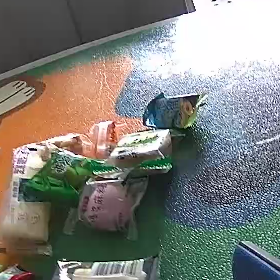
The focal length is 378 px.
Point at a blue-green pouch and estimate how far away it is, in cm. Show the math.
Position in the image: (172, 110)
Opposite edges: (144, 111), (197, 112)
Apparent span = sqrt((197 - 144)^2 + (112 - 111)^2) = 53 px
Physical span ≈ 5.2 cm
Depth = focal length * physical span / apparent span = 378 * 5.2 / 53 = 37.1 cm
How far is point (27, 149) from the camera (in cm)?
37.6
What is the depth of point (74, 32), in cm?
79.2
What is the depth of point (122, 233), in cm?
28.9
